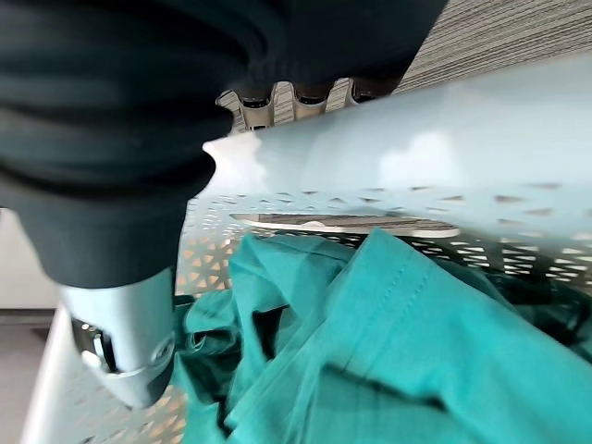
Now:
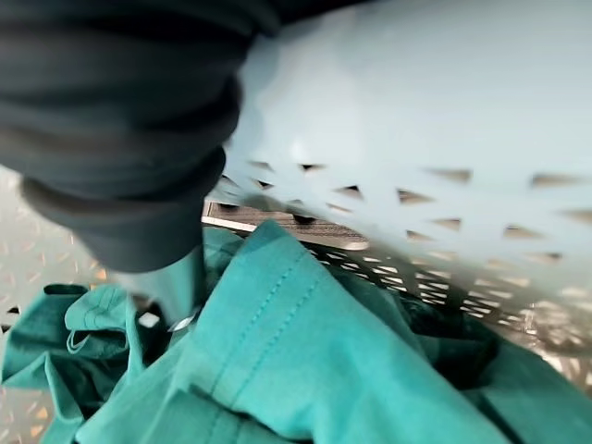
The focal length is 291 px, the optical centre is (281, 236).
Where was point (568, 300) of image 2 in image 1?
out of view
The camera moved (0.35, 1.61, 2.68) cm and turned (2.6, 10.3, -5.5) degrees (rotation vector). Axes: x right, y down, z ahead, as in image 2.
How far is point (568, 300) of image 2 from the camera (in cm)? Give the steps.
Match in image 1: out of view, so can't triangulate
Depth by eye ≈ 8.9 cm
